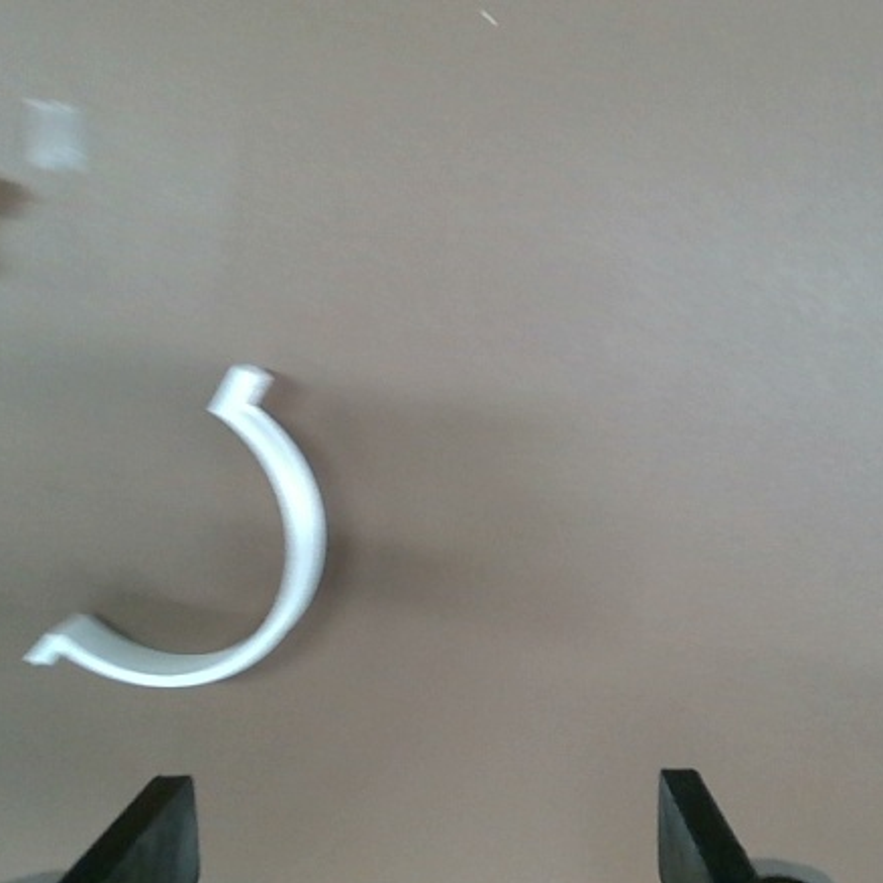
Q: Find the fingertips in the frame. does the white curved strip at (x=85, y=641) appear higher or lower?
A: In the frame, the white curved strip at (x=85, y=641) appears higher than the fingertips.
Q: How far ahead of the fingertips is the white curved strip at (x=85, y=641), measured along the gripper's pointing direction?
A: I'd say 23.7 centimetres.
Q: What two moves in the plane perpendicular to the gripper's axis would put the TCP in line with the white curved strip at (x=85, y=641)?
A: Move the gripper 19.5 centimetres to the left and 3.5 centimetres down.
